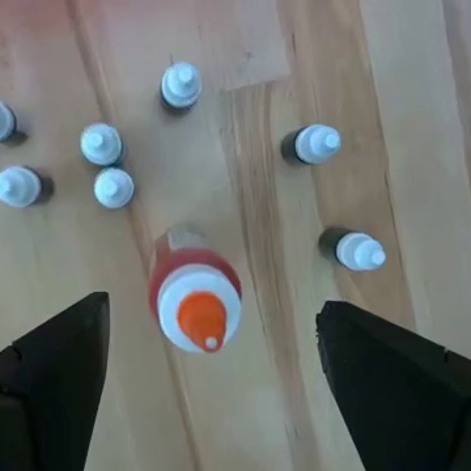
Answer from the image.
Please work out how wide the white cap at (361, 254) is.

0.9 in, roughly.

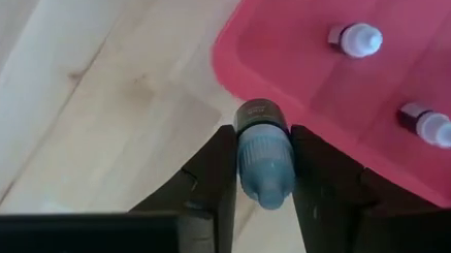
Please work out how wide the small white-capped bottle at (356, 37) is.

0.7 in, roughly.

